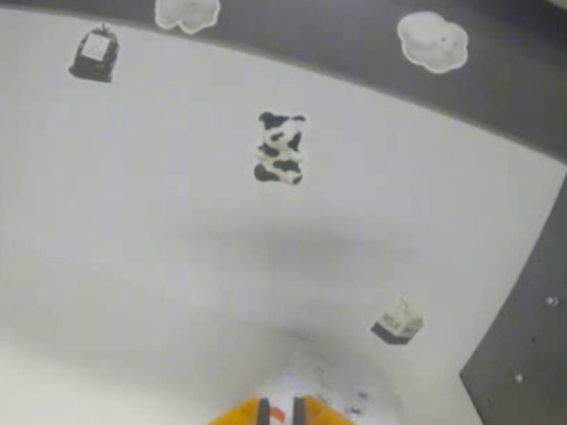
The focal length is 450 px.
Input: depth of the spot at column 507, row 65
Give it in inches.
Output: 10.8
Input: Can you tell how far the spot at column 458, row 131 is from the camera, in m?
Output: 0.292
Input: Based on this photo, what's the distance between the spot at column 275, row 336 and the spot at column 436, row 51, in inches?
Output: 10.8
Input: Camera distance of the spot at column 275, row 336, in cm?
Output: 33.8
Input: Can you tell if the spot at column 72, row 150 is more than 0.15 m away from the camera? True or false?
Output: True.
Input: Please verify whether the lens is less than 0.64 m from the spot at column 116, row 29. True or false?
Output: True.
